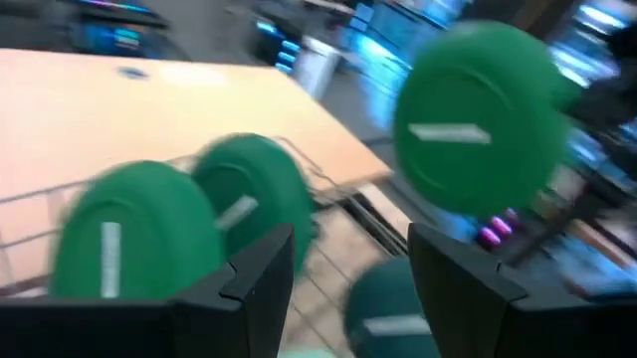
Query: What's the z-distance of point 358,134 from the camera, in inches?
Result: Around 119.9 inches.
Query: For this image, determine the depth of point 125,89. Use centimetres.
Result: Looks like 90.0 centimetres.
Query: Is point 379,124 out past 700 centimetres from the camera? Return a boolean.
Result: False
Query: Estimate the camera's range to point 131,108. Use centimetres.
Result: Estimated at 84.4 centimetres.
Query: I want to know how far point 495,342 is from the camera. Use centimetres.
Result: The depth is 6.1 centimetres.
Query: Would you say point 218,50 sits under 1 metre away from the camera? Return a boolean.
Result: False
